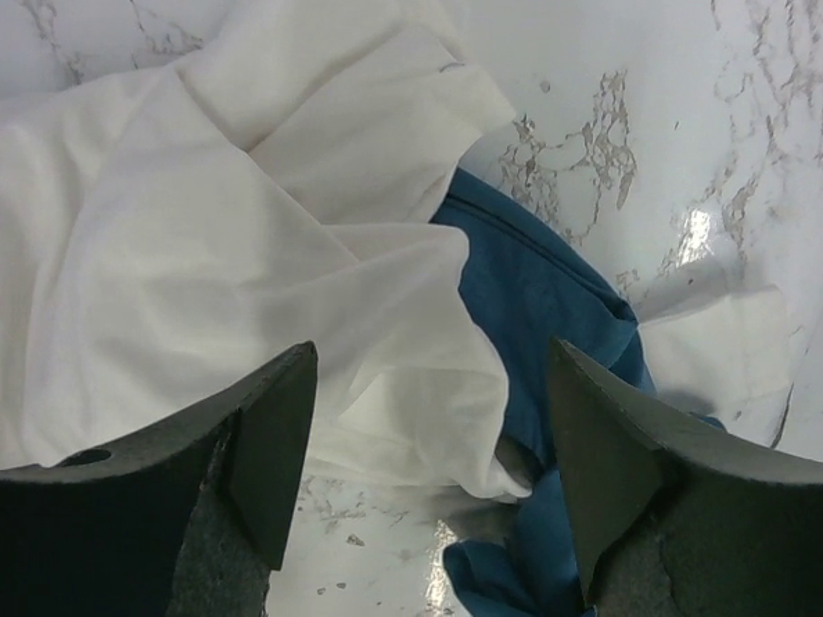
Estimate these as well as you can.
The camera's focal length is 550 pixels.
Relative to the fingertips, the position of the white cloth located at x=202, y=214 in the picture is higher.
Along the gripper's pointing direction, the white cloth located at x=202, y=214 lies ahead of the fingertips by 33 mm.
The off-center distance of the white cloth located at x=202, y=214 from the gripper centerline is 64 mm left.
